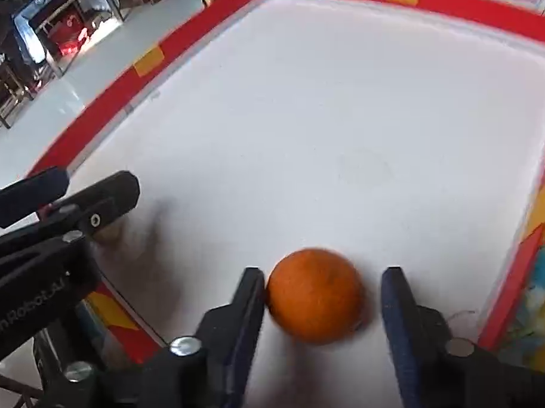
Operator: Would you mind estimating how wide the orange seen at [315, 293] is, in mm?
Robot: 32mm
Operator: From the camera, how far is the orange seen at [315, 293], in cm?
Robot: 10.6cm
